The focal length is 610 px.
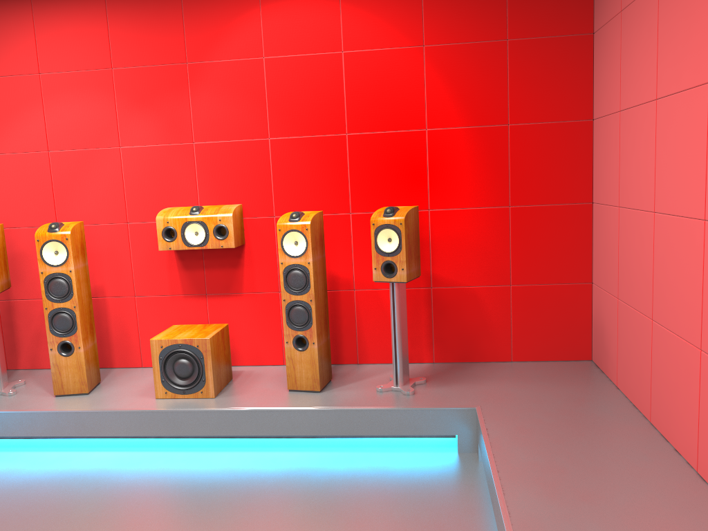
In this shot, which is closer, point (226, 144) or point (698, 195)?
point (698, 195)

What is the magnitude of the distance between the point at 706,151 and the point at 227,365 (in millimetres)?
2785

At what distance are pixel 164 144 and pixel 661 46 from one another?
2896 millimetres

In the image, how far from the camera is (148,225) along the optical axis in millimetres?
4084

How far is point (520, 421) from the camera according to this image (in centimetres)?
301

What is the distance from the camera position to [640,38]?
2.88m

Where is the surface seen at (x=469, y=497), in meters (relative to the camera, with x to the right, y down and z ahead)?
(0.53, 1.06, 2.81)

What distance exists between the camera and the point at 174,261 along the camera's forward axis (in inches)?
161

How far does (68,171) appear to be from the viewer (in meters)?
4.09

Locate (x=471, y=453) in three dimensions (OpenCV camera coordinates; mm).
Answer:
(623, 996, 3243)

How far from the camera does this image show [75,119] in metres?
4.03

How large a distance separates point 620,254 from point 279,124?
216cm

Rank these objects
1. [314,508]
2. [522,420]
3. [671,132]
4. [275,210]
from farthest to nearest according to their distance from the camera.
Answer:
[275,210] → [522,420] → [314,508] → [671,132]

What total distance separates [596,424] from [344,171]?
2060 millimetres

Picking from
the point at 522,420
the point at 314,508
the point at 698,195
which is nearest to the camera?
the point at 698,195

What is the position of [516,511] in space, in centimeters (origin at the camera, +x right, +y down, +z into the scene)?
(59, 89, 222)

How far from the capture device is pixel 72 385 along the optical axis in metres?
3.71

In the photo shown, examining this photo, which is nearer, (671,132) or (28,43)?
(671,132)

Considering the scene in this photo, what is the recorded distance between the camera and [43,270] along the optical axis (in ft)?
11.8

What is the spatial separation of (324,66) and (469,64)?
89cm

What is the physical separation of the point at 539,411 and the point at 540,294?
3.18 feet

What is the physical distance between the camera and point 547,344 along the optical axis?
12.9 feet

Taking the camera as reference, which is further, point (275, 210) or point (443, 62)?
point (275, 210)
